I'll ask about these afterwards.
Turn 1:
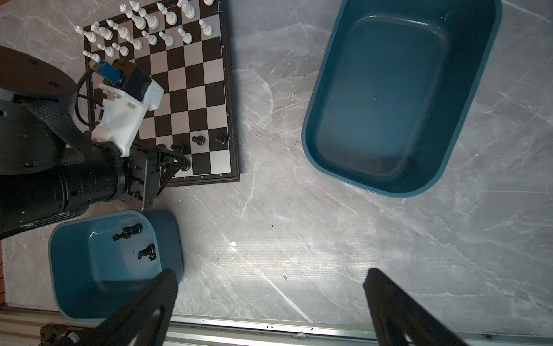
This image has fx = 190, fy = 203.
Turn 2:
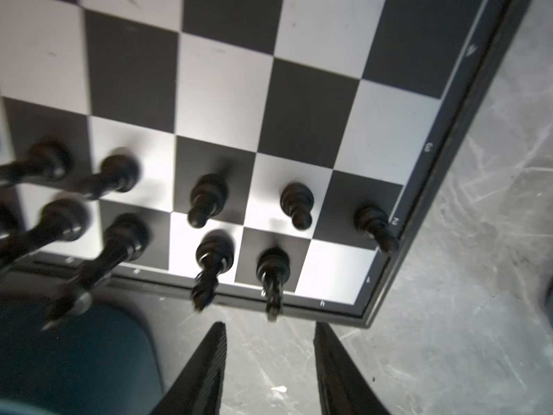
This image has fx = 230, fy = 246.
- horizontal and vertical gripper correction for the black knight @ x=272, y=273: right 3 millimetres, up 4 millimetres
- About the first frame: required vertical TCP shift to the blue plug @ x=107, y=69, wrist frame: up 82 millimetres
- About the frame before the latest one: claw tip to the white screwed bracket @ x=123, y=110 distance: 226 millimetres
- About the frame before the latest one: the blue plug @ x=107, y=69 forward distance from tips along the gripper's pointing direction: 151 millimetres
